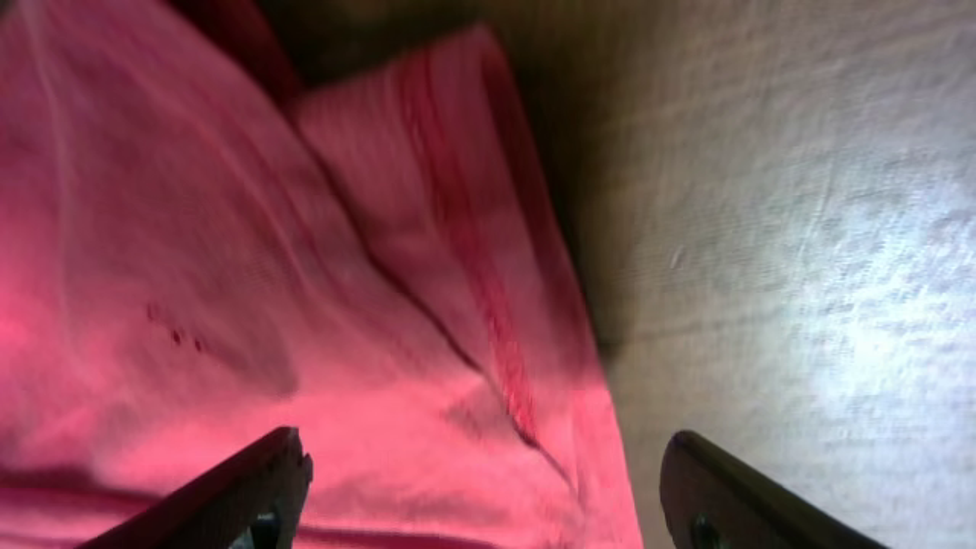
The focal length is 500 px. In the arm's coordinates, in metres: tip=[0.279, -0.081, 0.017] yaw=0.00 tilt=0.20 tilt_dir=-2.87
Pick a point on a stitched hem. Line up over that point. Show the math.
Stitched hem: at (488, 290)
Going straight down, the gripper lands at: (503, 375)
Error right in the picture: about -0.004 m
Error up in the picture: about 0.022 m
Picture right, in the arm's axes = (cos(yaw), sin(yaw)) = (cos(0.00), sin(0.00)) = (1.000, 0.000)
Picture up, in the arm's axes = (-sin(yaw), cos(yaw)) = (0.000, 1.000)
Move = error right * picture right + error up * picture up = -0.004 * (1.000, 0.000) + 0.022 * (0.000, 1.000) = (-0.004, 0.022) m
Goal = tip + move = (0.279, -0.081) + (-0.004, 0.022) = (0.275, -0.059) m
Distance to move = sqrt((-0.004)^2 + 0.022^2) = 0.022 m
Lined up already (within 0.02 m)? 0.022 >= 0.02, so no
